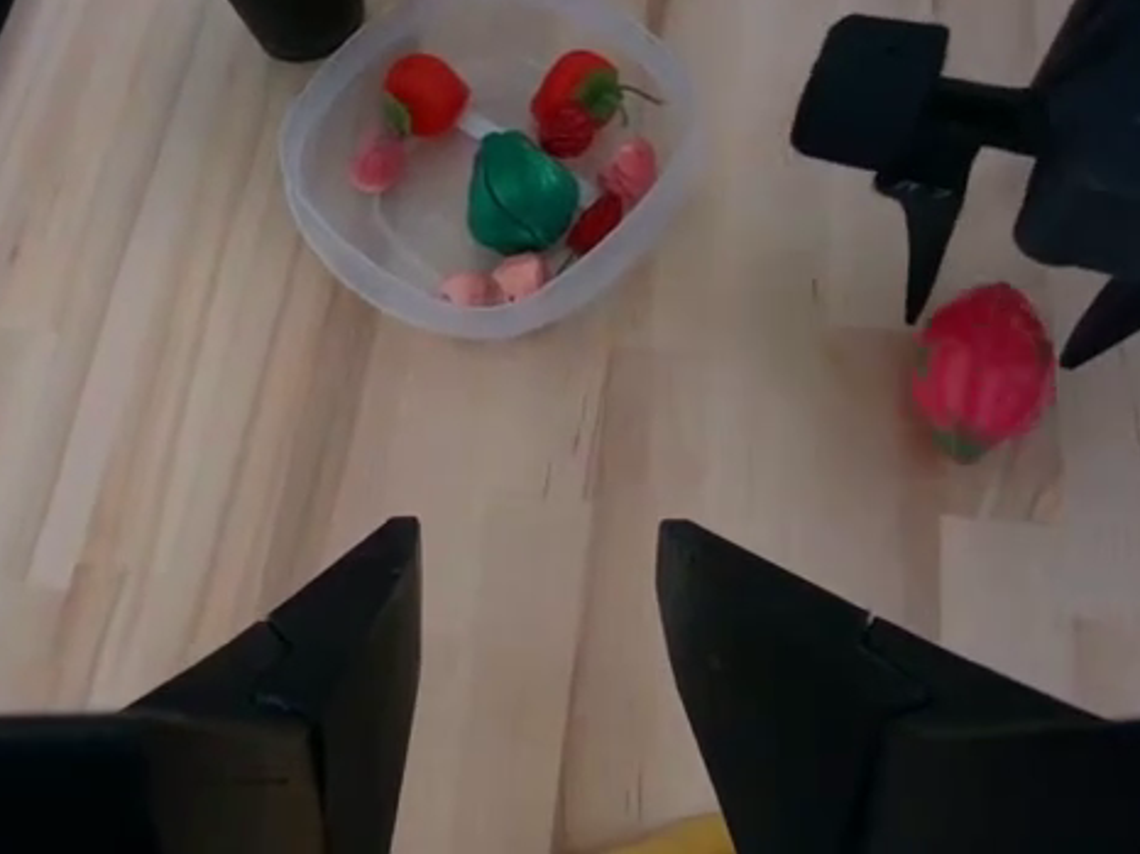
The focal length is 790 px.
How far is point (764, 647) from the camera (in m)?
0.076
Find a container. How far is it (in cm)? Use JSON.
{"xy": [497, 23], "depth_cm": 41.1}
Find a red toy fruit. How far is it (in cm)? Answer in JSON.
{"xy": [987, 368], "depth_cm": 28.9}
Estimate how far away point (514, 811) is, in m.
0.308
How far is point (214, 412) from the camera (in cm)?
38.0
